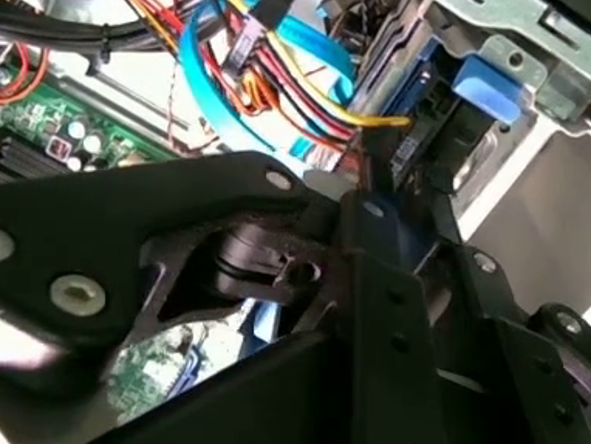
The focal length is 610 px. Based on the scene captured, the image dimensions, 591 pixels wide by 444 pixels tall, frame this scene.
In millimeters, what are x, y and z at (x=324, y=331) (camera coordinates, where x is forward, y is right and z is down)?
(93, 4, 17)

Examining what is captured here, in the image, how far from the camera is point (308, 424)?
0.076m

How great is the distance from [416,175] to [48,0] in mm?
175

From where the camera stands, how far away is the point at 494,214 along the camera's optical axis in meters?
0.309

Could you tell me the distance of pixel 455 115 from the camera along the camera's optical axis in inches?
5.98

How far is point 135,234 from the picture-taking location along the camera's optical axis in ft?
0.275

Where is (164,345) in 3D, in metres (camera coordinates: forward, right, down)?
(0.374, -0.077, 0.074)

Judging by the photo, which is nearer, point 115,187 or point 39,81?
point 115,187

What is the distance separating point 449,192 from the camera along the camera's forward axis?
0.474ft

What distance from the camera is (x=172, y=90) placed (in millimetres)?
311

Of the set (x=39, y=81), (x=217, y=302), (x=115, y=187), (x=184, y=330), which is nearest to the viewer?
(x=115, y=187)

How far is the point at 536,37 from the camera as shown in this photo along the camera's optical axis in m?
0.128

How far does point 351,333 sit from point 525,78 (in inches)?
3.50

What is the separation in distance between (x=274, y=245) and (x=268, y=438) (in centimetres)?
4.3

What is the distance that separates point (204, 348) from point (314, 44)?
0.748ft

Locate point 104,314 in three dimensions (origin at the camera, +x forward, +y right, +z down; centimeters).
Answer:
(7.1, -2.1, 1.0)

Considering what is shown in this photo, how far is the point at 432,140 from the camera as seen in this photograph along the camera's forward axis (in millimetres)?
155

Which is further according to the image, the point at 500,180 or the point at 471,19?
the point at 500,180

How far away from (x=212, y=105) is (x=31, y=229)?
3.35 inches

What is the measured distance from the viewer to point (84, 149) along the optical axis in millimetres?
319

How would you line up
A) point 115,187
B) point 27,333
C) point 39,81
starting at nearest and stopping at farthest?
point 27,333 → point 115,187 → point 39,81

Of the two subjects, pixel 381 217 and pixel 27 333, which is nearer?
pixel 27 333

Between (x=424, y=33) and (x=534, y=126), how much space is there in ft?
0.128
